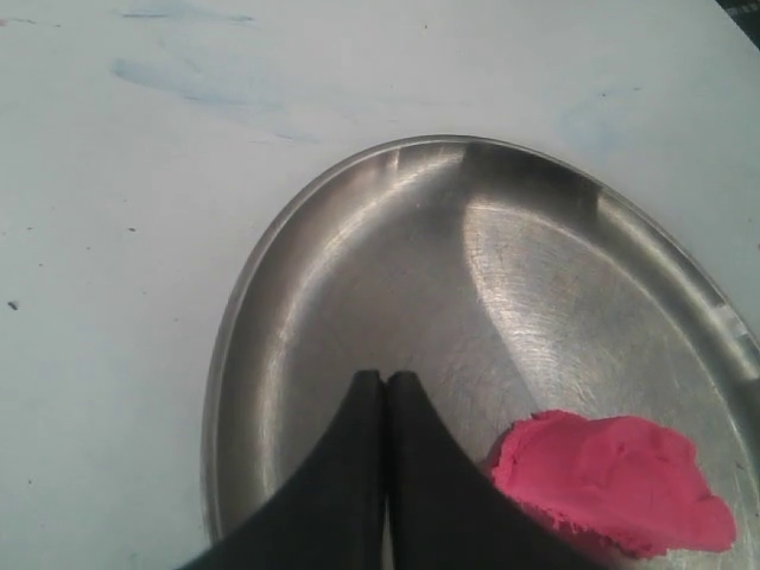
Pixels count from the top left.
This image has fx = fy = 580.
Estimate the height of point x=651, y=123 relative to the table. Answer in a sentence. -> It's 0.000 metres up.
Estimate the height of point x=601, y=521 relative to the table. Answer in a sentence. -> Its height is 0.026 metres.
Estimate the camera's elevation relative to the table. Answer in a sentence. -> It's 0.173 metres up.
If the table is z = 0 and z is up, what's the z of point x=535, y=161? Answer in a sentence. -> It's 0.019 metres up.
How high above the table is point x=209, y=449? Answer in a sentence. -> Its height is 0.015 metres.
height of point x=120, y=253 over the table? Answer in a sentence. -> Its height is 0.000 metres.
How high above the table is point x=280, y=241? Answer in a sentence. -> Its height is 0.019 metres.
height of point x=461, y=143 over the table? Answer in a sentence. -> It's 0.019 metres up.
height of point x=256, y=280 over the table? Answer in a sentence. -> It's 0.019 metres up.
